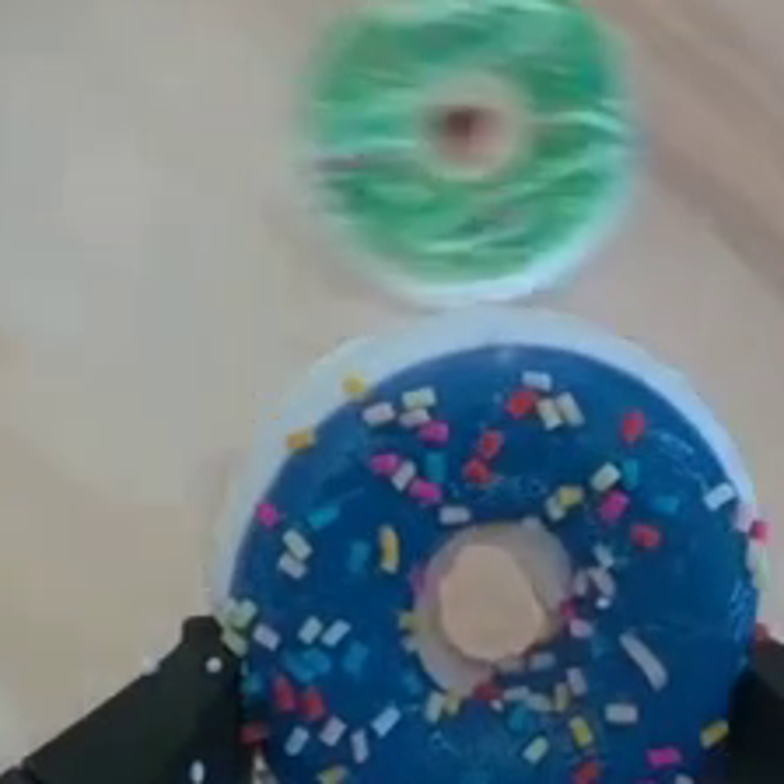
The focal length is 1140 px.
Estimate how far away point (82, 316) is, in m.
0.179
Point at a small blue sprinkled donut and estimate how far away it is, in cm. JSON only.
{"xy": [516, 432], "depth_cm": 9.0}
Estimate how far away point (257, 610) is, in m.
0.093
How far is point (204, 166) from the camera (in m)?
0.178
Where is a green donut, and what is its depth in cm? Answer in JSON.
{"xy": [470, 99], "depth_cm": 15.9}
